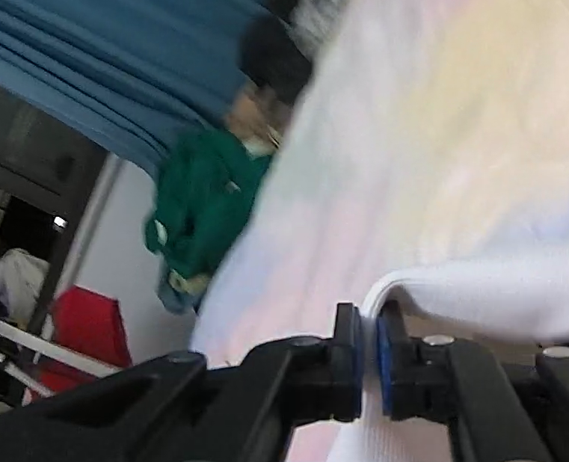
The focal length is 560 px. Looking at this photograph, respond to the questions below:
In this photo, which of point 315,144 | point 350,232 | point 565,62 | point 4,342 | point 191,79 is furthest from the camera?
point 191,79

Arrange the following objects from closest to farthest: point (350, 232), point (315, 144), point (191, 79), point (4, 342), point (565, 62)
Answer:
point (565, 62) < point (350, 232) < point (315, 144) < point (4, 342) < point (191, 79)

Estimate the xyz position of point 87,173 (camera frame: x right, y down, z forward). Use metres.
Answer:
(-0.663, -0.183, 1.781)

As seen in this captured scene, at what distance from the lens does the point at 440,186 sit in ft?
1.28

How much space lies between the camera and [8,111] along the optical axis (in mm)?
1693

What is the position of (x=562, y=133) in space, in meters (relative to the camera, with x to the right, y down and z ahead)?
(0.168, -0.058, 0.304)

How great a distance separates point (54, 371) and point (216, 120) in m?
0.86

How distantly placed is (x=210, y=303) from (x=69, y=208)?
129.8 centimetres

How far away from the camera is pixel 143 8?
5.024 feet

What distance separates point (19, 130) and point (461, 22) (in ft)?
5.43

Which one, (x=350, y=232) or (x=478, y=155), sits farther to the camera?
(x=350, y=232)

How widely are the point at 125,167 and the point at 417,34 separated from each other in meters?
1.38

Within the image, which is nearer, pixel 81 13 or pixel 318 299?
pixel 318 299

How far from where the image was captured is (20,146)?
67.96 inches

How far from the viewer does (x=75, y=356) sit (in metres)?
1.23

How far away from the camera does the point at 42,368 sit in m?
1.32

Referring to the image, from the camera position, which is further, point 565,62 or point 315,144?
point 315,144

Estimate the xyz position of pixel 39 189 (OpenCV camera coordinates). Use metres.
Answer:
(-0.835, -0.126, 1.755)

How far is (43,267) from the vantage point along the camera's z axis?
2087 mm

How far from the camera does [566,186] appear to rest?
285 mm

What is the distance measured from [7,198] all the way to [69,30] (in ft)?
2.14

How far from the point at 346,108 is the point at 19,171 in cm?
151.6

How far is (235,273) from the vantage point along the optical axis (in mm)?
658
